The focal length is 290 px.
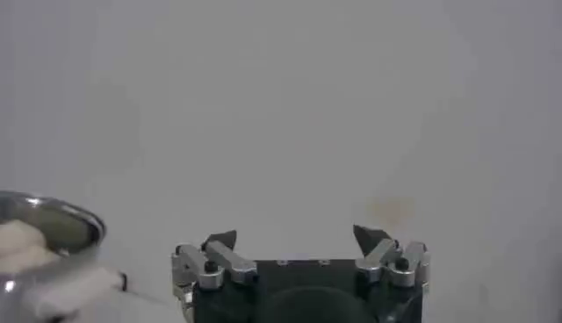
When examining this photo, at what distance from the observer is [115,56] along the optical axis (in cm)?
63.2

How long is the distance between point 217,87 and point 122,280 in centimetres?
45.3

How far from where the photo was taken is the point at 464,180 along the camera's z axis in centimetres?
53.2

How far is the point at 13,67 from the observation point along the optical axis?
0.67m

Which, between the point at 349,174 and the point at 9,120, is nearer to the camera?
the point at 349,174

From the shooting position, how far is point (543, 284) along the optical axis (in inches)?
20.48

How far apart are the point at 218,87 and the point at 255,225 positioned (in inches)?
11.31

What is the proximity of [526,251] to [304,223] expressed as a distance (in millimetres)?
406

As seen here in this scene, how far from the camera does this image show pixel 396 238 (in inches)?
21.56

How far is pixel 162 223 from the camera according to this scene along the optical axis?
60.7 centimetres

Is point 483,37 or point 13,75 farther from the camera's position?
point 13,75

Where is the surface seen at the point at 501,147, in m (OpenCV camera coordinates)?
(0.395, -0.035, 0.523)

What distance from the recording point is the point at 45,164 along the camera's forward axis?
25.44 inches

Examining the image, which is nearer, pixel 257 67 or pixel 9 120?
pixel 257 67

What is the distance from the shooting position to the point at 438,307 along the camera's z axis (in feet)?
1.78

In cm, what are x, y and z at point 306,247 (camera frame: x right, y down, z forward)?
(4.2, 15.8, 57.0)

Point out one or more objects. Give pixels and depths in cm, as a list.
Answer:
- steamer (54, 221): 43.2 cm

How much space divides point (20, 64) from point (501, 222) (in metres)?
1.07
